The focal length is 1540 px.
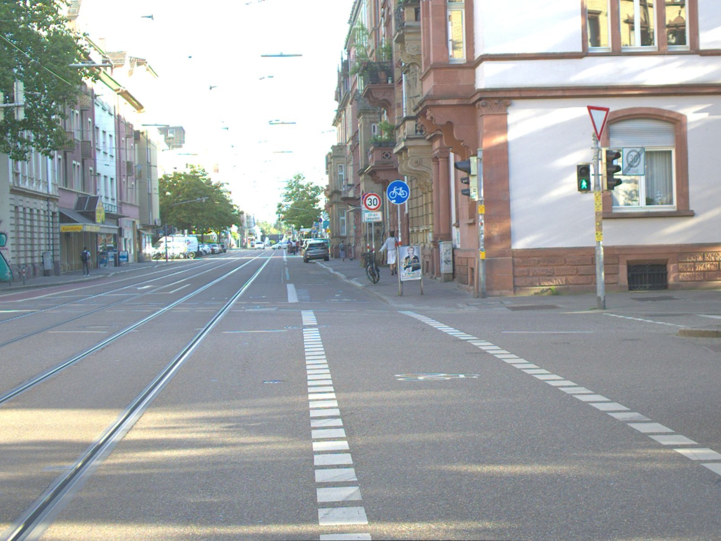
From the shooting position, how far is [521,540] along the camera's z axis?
25.0 ft

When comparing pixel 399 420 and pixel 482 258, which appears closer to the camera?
pixel 399 420

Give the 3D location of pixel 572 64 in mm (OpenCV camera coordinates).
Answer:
(5000, -4830, 36439)

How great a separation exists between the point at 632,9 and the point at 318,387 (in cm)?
2350

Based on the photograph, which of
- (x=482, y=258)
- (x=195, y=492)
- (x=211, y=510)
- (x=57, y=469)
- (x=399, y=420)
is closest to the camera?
(x=211, y=510)

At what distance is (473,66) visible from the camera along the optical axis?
3791cm

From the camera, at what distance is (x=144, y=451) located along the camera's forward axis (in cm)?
1123

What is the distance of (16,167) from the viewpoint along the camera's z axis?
71.4 meters

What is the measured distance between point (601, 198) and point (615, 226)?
213 inches

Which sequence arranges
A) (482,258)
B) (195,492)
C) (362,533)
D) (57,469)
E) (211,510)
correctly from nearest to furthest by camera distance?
1. (362,533)
2. (211,510)
3. (195,492)
4. (57,469)
5. (482,258)

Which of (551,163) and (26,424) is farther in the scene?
(551,163)

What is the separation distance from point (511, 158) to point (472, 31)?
543 centimetres

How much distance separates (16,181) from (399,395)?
59.6m

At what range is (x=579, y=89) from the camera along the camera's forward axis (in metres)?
36.3

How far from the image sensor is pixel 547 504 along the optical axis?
8.57 metres

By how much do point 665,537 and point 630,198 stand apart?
30.1m

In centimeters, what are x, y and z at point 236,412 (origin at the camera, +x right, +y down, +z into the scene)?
(-107, 123, 1343)

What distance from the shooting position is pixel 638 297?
34.2 meters

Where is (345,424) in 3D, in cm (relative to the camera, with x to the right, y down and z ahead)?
(-12, 121, 1222)

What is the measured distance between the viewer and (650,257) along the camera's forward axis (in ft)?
120

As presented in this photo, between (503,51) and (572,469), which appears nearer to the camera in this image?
(572,469)

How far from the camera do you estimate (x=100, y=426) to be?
12942 millimetres

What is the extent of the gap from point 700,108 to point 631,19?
2.66m
